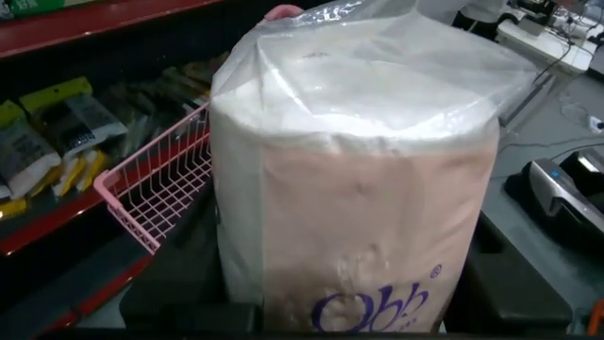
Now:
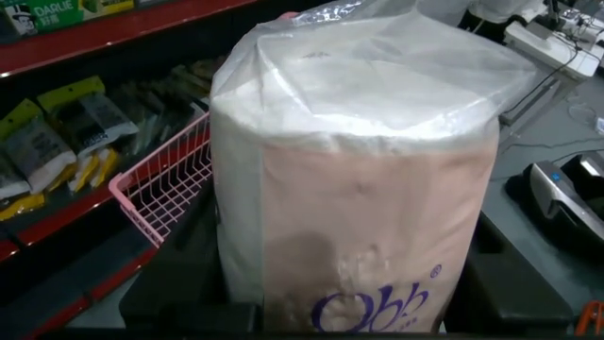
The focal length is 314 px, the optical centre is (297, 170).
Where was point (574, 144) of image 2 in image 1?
[569, 143]
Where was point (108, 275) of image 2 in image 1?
[97, 287]
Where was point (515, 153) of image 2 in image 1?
[512, 152]
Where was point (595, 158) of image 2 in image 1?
[593, 154]
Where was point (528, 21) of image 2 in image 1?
[520, 18]
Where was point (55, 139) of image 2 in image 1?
[38, 141]
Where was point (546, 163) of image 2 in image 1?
[545, 161]
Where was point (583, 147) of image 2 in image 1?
[579, 144]
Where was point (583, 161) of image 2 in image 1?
[581, 158]
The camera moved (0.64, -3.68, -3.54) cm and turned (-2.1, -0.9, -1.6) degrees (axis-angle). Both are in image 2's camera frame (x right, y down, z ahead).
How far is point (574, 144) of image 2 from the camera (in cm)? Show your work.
Match in image 1: (569, 143)
Lens distortion: small
Corrected for the turn = (569, 143) rotated by (2.1, 0.9, 1.6) degrees = (580, 139)
Disparity in x = 580 - 574 = 6 px, too small to triangulate
Depth ≈ 210.5 cm
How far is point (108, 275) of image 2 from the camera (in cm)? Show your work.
Match in image 1: (97, 287)
Lens distortion: small
Corrected for the turn = (97, 287) rotated by (2.1, 0.9, 1.6) degrees = (103, 268)
Disparity in y = 268 - 275 = -7 px, too small to triangulate
Depth ≈ 109.8 cm
